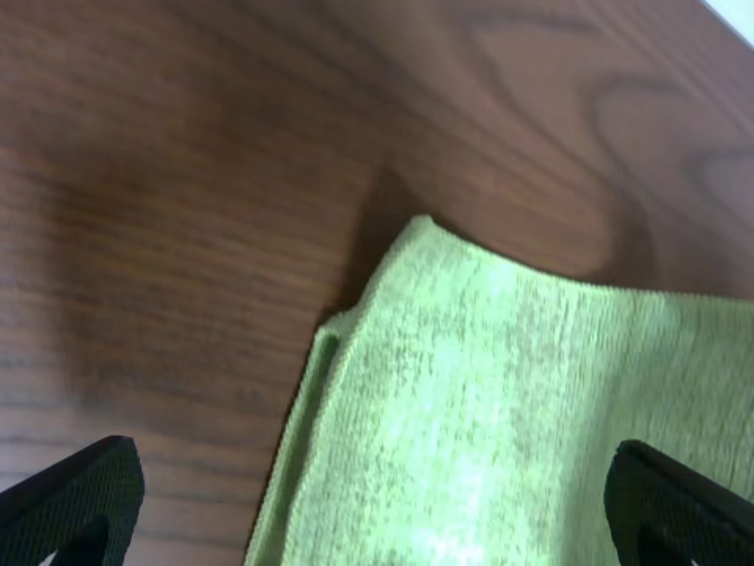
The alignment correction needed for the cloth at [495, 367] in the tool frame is 5.9 cm to the right and 6.6 cm down.
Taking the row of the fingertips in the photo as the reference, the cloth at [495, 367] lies above it.
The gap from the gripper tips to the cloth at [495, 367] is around 15.2 cm.
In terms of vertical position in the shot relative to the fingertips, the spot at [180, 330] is further up.
